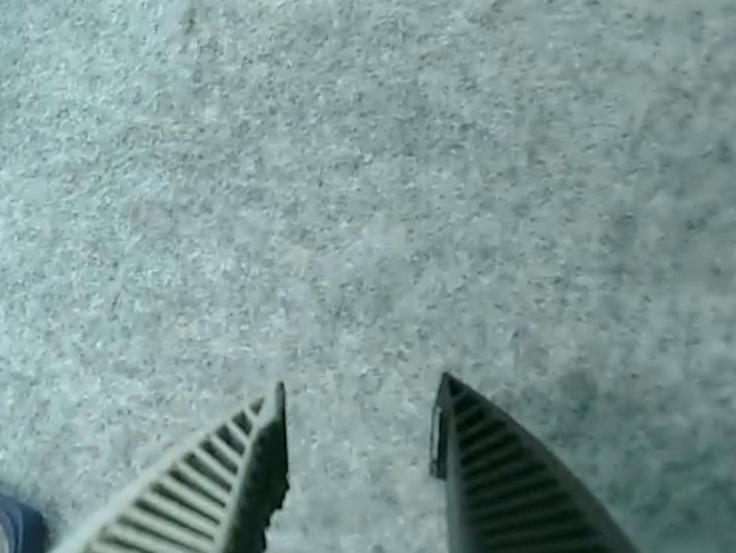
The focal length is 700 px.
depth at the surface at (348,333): 0.182 metres.
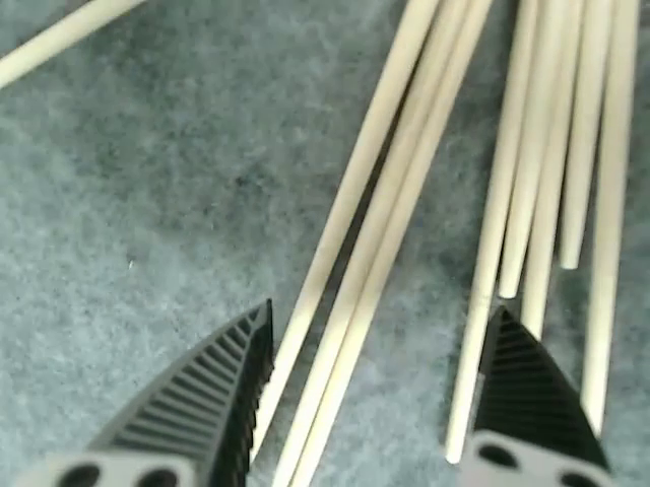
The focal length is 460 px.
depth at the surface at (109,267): 0.142 metres.
